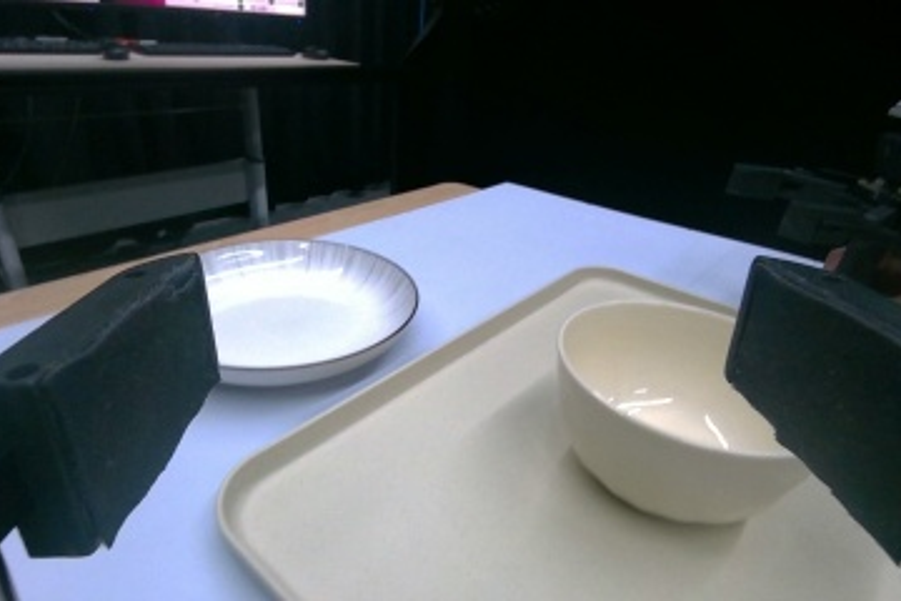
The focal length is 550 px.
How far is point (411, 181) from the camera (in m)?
1.62
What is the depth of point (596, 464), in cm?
23.7
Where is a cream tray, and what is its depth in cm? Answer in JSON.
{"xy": [404, 499], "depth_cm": 24.7}
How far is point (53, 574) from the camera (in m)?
0.20
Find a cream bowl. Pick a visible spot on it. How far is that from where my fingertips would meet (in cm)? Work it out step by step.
Where the fingertips would meet: at (457, 277), depth ≈ 10.8 cm
Cream bowl: at (666, 414), depth ≈ 29.5 cm
Ahead = object depth - fingertip depth = 29.5 - 10.8 = 18.7 cm
Right of the fingertips ≈ 12.2 cm
Down from the fingertips ≈ 6.6 cm
Distance = √(ahead² + right² + down²) = √(18.7² + 12.2² + 6.6²) = 23.3 cm
